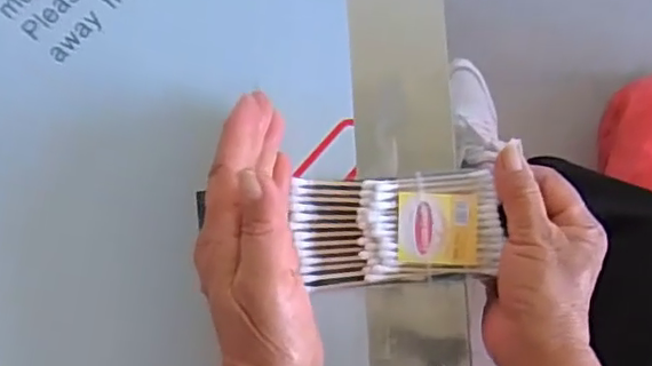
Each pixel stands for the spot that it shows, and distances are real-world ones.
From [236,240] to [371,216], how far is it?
0.293 ft

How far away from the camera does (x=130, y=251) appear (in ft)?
1.288

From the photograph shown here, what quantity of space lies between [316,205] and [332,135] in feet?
0.138

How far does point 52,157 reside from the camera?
1.302 feet

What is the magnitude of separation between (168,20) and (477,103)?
1.602 ft

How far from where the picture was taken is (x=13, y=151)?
39.7 cm

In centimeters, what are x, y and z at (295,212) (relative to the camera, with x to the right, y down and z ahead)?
(-1.6, 1.7, 38.3)

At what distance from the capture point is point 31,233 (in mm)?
387

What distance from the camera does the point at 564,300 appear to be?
33.2 cm

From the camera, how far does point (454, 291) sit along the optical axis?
1.243 feet

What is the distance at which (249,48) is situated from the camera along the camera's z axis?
40.9cm

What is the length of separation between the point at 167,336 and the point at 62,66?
162mm

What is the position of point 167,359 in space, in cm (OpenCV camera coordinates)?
(-8.9, 10.1, 38.3)

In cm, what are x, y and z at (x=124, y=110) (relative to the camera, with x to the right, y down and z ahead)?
(-11.3, -3.9, 40.3)

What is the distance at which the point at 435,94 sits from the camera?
0.396 meters

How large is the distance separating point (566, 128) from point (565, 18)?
173mm

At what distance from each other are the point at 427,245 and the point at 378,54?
11.5 centimetres

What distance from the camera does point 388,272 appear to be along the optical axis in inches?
14.55
